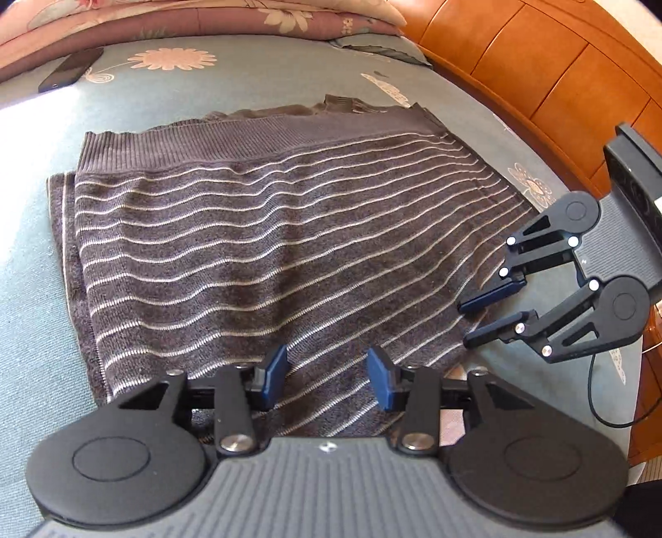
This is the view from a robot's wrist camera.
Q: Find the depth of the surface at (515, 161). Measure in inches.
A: 22 in
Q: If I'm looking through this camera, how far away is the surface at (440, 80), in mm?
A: 792 mm
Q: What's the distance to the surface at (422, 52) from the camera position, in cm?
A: 86 cm
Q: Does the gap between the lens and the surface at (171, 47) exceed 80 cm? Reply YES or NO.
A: NO
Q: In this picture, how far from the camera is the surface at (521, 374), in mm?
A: 220 mm
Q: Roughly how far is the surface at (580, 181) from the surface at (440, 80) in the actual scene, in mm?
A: 536 mm
